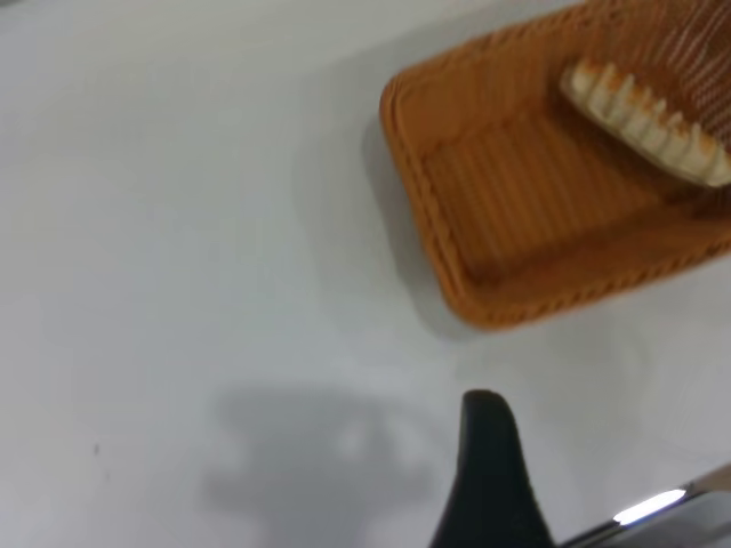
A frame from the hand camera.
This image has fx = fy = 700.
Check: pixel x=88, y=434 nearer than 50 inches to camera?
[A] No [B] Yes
B
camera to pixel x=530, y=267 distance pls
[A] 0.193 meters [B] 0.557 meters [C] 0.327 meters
B
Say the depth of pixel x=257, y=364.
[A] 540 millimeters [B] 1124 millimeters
A
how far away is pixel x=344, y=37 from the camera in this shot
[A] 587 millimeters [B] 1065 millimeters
A
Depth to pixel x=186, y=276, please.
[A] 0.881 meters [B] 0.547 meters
B
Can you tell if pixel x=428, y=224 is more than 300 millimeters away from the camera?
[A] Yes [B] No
A
